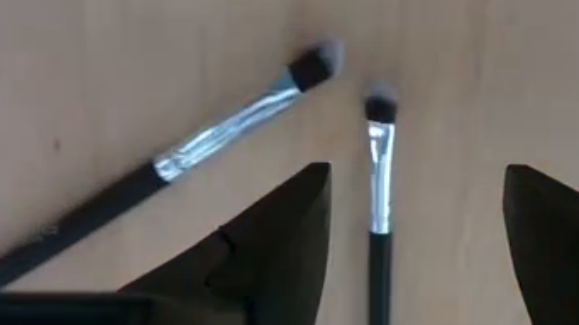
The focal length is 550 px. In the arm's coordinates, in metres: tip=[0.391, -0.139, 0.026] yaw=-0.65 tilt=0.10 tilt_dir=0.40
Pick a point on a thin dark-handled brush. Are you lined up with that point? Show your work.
Thin dark-handled brush: pixel (378, 180)
Spot straight below the gripper: (401, 138)
Gap right in the image ≈ -0.007 m
Gap up in the image ≈ -0.011 m
Image right, in the arm's axes = (cos(yaw), sin(yaw)) = (cos(-0.65), sin(-0.65)) = (0.796, -0.605)
Image up, in the arm's axes = (-sin(yaw), cos(yaw)) = (0.605, 0.796)
Move = gap right × image right + gap up × image up = -0.007 × (0.796, -0.605) + (-0.011) × (0.605, 0.796) = (-0.012, -0.005) m
Target = tip + move = (0.391, -0.139) + (-0.012, -0.005) = (0.379, -0.144) m
Length of the move = √((-0.012)² + (-0.005)²) = 0.013 m
Lined up (within 0.02 m)? 0.013 < 0.02, so yes
